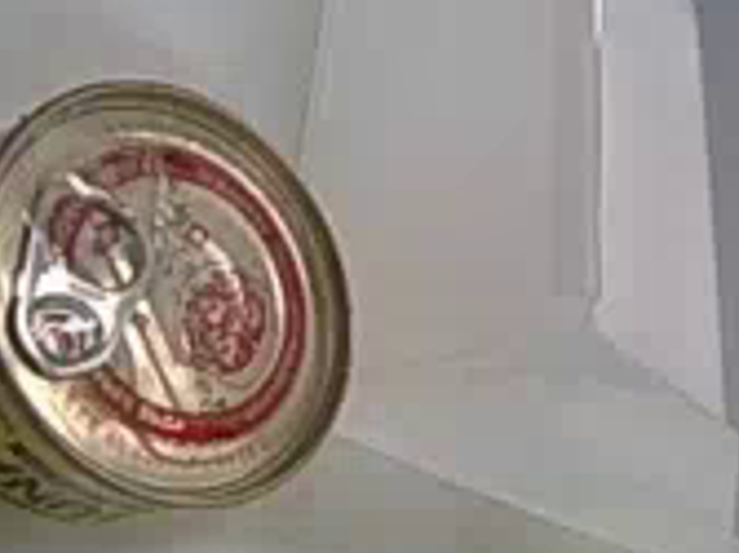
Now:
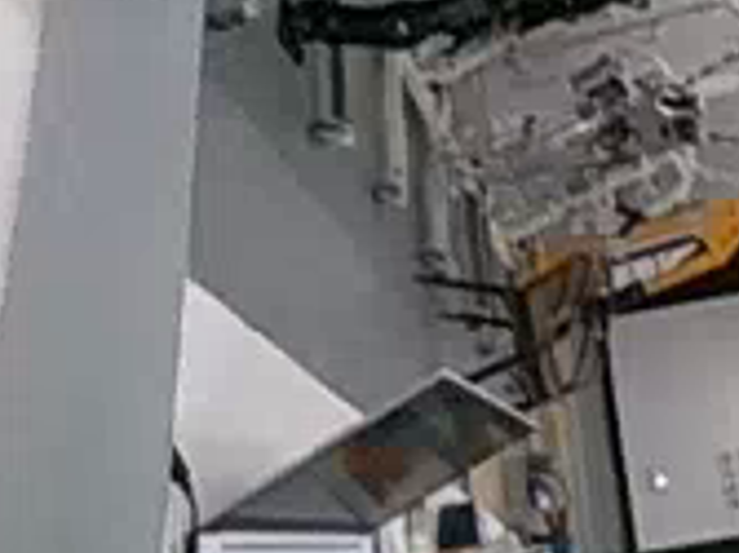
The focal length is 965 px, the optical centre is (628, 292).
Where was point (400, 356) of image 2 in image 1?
out of view
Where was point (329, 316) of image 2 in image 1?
out of view
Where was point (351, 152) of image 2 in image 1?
out of view
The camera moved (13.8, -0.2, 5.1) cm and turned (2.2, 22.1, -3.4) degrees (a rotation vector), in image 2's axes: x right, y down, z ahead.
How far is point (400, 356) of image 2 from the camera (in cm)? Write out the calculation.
Same point in image 1: out of view, so can't triangulate
Estimated depth: about 370.0 cm
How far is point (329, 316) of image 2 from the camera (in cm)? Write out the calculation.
Same point in image 1: out of view, so can't triangulate
Estimated depth: about 306.9 cm
